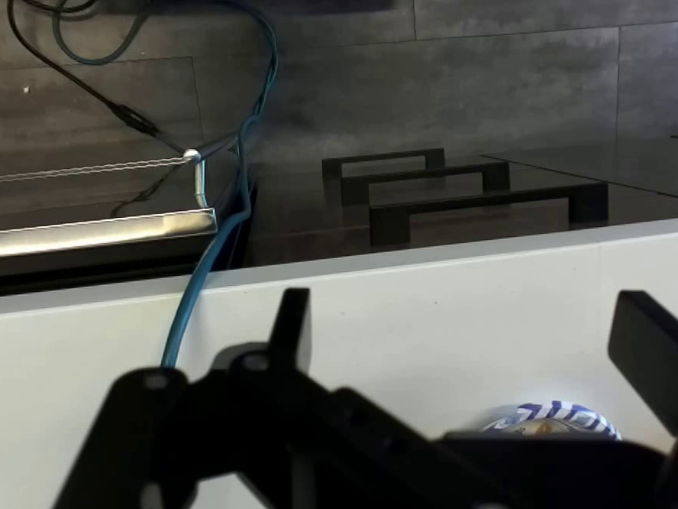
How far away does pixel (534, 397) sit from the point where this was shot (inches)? 15.9 in
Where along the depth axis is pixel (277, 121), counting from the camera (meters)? 1.842 m
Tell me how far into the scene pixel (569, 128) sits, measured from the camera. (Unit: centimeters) 194.2 cm
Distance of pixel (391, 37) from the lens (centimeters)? 181.7 cm
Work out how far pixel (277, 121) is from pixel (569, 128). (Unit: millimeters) 1016 mm
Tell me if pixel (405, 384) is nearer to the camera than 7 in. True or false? false
